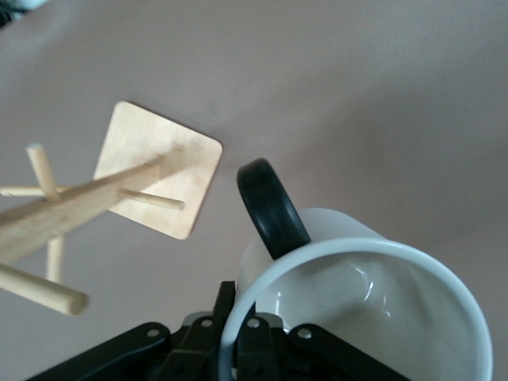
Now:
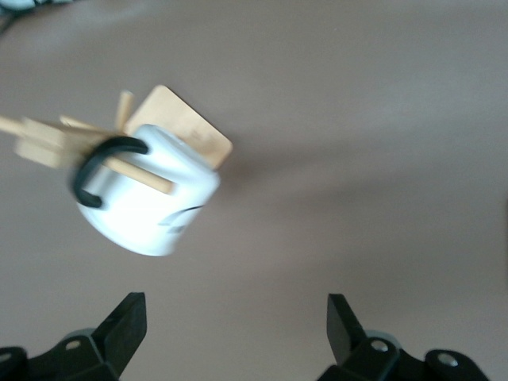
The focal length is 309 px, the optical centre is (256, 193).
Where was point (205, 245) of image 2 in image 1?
[228, 262]
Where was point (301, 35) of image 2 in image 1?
out of view
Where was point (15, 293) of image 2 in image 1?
[57, 356]
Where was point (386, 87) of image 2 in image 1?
[390, 11]
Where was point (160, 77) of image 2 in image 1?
[117, 92]
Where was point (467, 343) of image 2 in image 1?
out of view
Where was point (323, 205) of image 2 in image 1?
[348, 182]
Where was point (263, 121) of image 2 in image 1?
[249, 105]
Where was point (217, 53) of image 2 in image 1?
[170, 41]
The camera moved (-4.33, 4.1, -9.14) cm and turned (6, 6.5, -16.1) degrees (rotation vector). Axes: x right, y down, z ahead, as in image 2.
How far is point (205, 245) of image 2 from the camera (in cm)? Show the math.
In image 1: (228, 262)
Lens distortion: small
Without the rotation = (228, 262) rotated by (-6, -6.5, 16.1) degrees = (167, 282)
Parallax in x = 167 - 205 = -38 px
Pixels from centre = 167 - 256 = -89 px
Depth = (focal length * move right - pixels from centre * move ahead) / parallax = (309 * (-4.33) - (-89) * (-9.14)) / (-38) = (-1337.97 - 813.46) / (-38) = -2151.43 / (-38) = 56.6 cm
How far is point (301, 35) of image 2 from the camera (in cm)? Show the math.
In image 1: out of view, so can't triangulate
Estimated depth: about 52.0 cm
